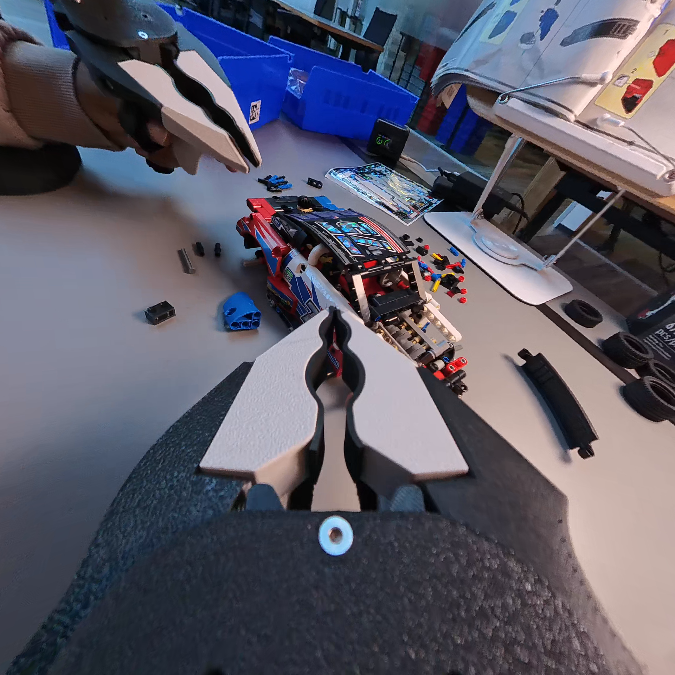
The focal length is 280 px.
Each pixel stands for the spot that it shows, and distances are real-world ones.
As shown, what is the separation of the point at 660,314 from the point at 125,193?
661 millimetres

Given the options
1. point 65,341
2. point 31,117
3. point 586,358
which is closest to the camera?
point 65,341

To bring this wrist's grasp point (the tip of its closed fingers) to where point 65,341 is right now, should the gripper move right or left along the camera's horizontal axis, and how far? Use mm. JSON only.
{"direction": "left", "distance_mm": 170}

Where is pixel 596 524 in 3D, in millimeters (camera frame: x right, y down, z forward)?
(180, 129, 196)

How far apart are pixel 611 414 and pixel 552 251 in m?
3.05

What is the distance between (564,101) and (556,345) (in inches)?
10.38

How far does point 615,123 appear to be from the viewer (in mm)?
288

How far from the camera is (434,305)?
231 millimetres

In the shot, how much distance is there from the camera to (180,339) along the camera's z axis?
20.0 cm

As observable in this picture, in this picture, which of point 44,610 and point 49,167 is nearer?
point 44,610

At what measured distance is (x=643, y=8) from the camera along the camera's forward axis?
26.7 centimetres

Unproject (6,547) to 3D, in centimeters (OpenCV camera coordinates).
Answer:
(-13.6, 8.6, 11.6)

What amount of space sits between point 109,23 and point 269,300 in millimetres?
217

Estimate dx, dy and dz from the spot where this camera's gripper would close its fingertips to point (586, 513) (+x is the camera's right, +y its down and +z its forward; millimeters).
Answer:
(175, 138, 47)

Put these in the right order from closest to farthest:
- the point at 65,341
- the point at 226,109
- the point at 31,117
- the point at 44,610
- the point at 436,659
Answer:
1. the point at 436,659
2. the point at 44,610
3. the point at 65,341
4. the point at 226,109
5. the point at 31,117

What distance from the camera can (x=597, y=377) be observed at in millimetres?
310

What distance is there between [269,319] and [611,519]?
0.959 ft

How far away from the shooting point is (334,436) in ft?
0.61

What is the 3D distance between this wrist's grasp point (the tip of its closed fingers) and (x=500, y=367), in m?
0.21

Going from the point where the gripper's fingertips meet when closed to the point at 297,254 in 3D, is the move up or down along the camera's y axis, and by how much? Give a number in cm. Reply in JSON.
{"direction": "up", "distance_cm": 5.1}

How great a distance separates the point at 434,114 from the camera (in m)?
4.40

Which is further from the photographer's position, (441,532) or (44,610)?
(44,610)

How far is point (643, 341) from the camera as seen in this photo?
0.38 metres

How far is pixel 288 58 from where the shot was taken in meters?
0.50

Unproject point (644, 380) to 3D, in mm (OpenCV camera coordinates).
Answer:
(317, 44, 292)

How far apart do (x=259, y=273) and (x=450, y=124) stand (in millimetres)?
5462

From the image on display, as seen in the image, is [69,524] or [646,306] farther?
[646,306]
